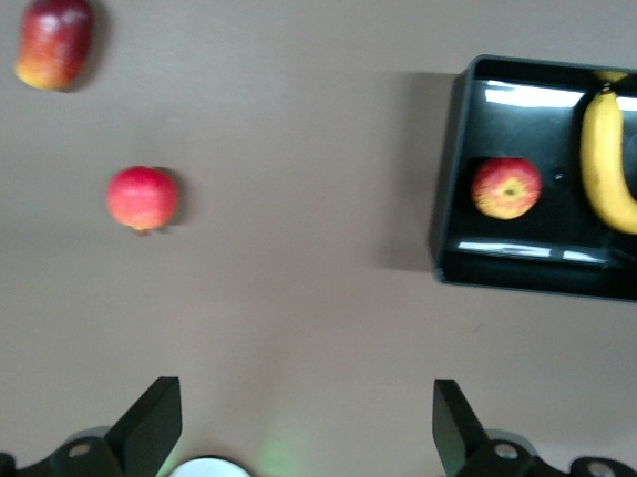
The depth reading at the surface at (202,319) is 0.626 m.
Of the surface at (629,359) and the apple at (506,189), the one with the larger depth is the surface at (629,359).
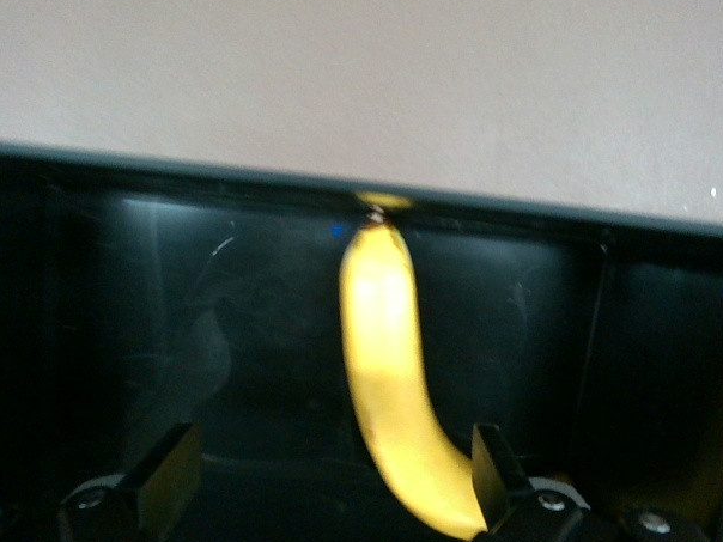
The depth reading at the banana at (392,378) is 0.218 m.
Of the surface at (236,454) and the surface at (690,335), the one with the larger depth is the surface at (236,454).
